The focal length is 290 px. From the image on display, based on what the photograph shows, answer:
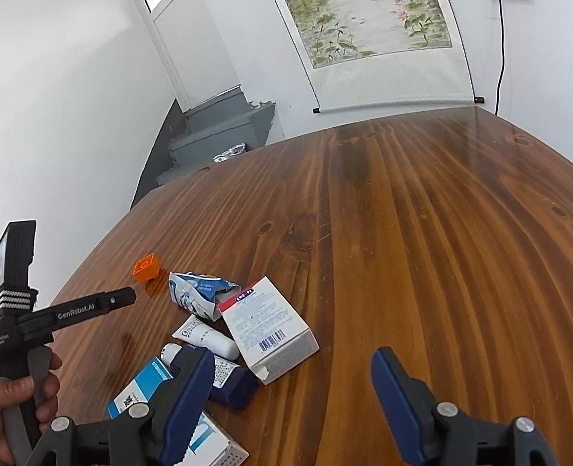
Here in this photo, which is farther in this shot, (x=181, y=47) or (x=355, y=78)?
(x=181, y=47)

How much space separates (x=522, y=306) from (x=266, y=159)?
0.564 meters

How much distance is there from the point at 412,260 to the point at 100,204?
182.8 cm

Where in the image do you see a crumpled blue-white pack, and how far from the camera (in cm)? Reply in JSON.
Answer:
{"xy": [195, 292], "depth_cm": 24.7}

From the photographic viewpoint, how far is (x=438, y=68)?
87.7 cm

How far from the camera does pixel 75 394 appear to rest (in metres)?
0.228

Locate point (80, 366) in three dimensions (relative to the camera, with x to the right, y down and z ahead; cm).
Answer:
(-25.9, 15.2, 26.6)

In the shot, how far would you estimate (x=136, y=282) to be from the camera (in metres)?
0.380

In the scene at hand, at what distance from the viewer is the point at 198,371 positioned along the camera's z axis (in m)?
0.089

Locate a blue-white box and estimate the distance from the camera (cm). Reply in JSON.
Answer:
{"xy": [198, 460], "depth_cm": 11.9}

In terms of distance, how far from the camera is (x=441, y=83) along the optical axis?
90.7cm

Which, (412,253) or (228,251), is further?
(228,251)

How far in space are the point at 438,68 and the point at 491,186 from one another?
90.4cm

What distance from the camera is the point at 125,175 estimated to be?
66.18 inches

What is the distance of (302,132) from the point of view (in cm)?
149.3

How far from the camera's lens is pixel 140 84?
1670 millimetres

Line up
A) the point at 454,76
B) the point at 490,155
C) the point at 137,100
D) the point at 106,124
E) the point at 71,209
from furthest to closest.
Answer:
the point at 137,100, the point at 106,124, the point at 71,209, the point at 454,76, the point at 490,155

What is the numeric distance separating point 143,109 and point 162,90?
0.232 meters

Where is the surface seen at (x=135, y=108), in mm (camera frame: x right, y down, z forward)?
(-1012, -884, 1673)

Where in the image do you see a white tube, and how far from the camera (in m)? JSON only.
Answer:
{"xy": [206, 334], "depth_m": 0.214}
